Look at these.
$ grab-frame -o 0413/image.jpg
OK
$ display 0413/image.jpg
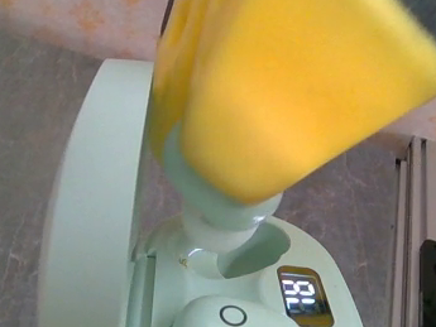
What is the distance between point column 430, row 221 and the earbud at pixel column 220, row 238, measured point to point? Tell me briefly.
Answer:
About 57.2 centimeters apart.
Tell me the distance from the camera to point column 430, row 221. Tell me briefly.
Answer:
Depth: 59.8 centimeters.
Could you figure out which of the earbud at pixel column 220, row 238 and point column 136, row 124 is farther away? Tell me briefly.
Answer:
It would be the earbud at pixel column 220, row 238.
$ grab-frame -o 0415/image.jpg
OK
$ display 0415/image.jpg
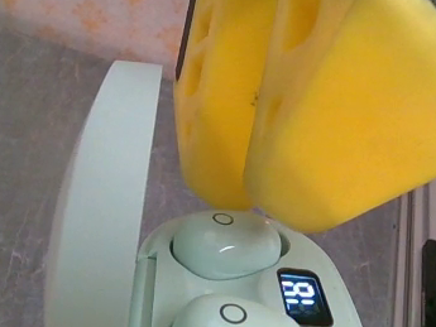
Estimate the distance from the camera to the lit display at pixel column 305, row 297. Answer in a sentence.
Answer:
The camera is 8.6 centimeters from the lit display at pixel column 305, row 297.
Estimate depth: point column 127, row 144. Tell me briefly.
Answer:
Close to 6.5 centimeters.
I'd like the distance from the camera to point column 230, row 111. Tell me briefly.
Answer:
Depth: 10.6 centimeters.
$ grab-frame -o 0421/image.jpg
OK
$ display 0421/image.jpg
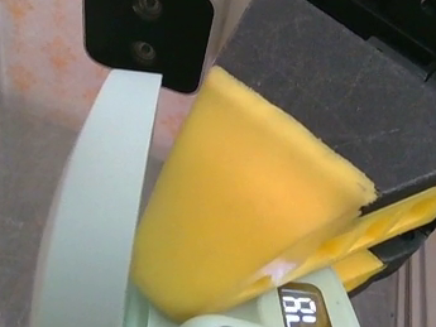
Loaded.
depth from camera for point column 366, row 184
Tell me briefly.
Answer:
Point column 366, row 184 sits about 7.3 centimeters away.
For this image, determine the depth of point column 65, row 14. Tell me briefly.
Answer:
It's 76.6 centimeters away.
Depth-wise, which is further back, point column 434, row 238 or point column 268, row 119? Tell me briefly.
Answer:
Point column 434, row 238 is farther.
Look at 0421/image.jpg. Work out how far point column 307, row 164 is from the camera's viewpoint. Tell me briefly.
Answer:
About 7.4 centimeters from the camera.
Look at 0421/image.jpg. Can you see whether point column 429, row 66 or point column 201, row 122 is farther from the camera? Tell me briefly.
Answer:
Farther: point column 429, row 66
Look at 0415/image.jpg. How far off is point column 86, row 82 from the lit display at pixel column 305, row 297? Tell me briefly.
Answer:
Approximately 66.8 centimeters.
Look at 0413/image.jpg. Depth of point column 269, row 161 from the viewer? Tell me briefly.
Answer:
That's 7.0 centimeters.
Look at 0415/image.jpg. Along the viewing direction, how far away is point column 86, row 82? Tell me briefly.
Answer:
70.9 centimeters, roughly.
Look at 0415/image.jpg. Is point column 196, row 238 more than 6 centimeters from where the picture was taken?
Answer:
yes
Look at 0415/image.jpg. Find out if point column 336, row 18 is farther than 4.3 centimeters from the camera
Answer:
yes
